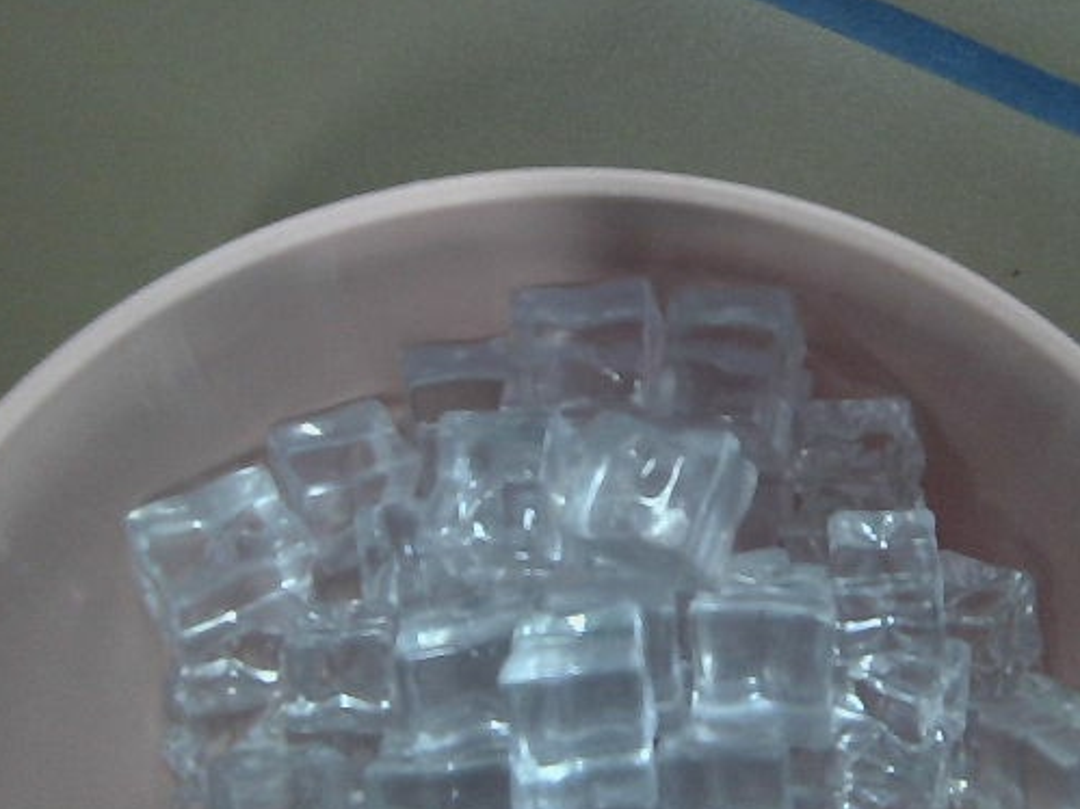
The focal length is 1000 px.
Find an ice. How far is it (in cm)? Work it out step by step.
Pixel: (587, 340)
Edges: (514, 342), (661, 342)
Span in the image = 661 − 514 = 147 px
True span ≈ 2.4 cm
Depth = focal length × true span ÷ span in the image = 1000 × 2.4 ÷ 147 = 16.3 cm
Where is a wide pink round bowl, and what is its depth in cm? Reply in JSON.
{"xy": [1055, 474], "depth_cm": 15.0}
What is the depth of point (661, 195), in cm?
12.2
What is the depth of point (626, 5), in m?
0.218
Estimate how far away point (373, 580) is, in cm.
17.1
